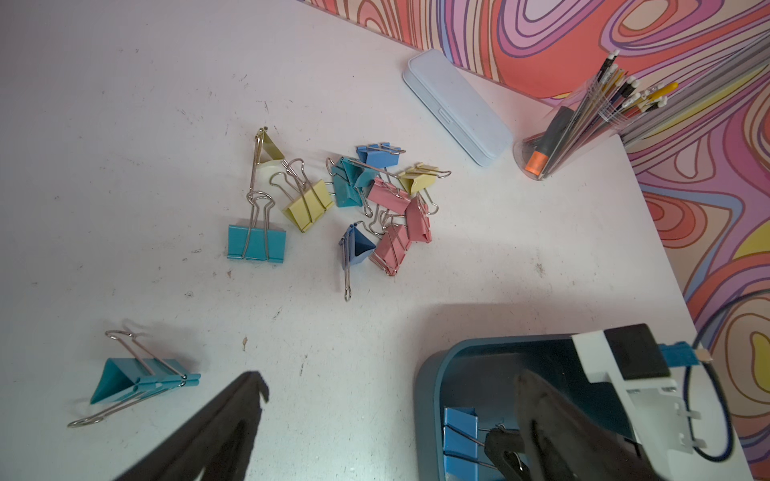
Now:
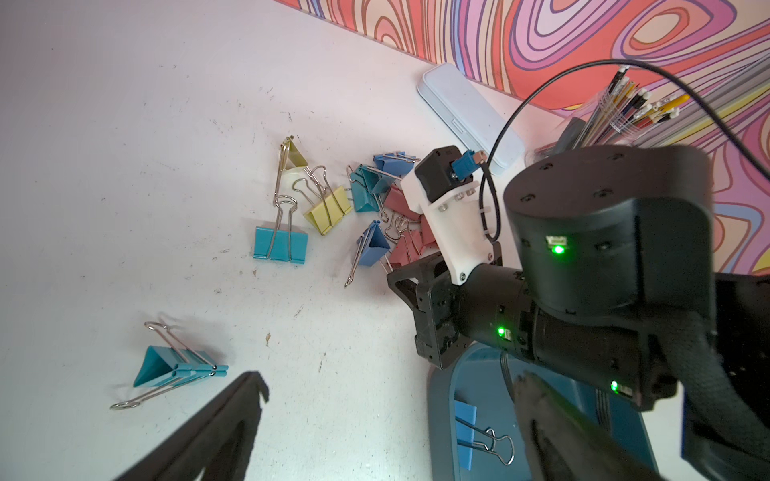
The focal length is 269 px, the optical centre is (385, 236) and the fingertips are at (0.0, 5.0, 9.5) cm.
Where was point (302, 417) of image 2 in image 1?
[282, 423]
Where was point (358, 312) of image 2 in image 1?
[341, 312]
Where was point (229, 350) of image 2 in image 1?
[202, 356]
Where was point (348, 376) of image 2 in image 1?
[331, 378]
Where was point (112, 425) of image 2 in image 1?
[73, 443]
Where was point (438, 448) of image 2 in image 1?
[424, 447]
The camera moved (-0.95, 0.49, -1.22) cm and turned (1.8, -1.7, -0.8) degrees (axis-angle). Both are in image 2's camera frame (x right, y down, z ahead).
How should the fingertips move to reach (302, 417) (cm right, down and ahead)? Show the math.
Same point in image 1: (282, 423)
Lens distortion: small
Without the rotation = (282, 423) rotated by (-1.8, 1.7, 0.8) degrees = (286, 432)
Parallax in x = 286 - 302 = -16 px
Pixels from centre = 286 - 385 = -99 px
Depth = (focal length * move right - pixels from centre * move ahead) / parallax = (269 * (-0.95) - (-99) * (-1.22)) / (-16) = (-255.55 - 120.78) / (-16) = -376.33 / (-16) = 23.5 cm
Right of the camera: about -7.4 cm
Down from the camera: about 14.8 cm
From the fingertips = (right, down, depth) - fingertips = (-7.4, 14.8, 23.5) - (0.0, 5.0, 9.5) = (-7.4, 9.8, 14.0) cm
Between the fingers? no
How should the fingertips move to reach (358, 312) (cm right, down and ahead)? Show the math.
Same point in image 1: (341, 312)
Lens distortion: small
Without the rotation = (341, 312) rotated by (-1.8, 1.7, 0.8) degrees = (348, 320)
Parallax in x = 348 - 358 = -10 px
Pixels from centre = 348 - 385 = -37 px
Depth = (focal length * move right - pixels from centre * move ahead) / parallax = (269 * (-0.95) - (-37) * (-1.22)) / (-10) = (-255.55 - 45.14) / (-10) = -300.69 / (-10) = 30.1 cm
Right of the camera: about -3.1 cm
Down from the camera: about 8.0 cm
From the fingertips = (right, down, depth) - fingertips = (-3.1, 8.0, 30.1) - (0.0, 5.0, 9.5) = (-3.1, 3.0, 20.6) cm
Between the fingers? no
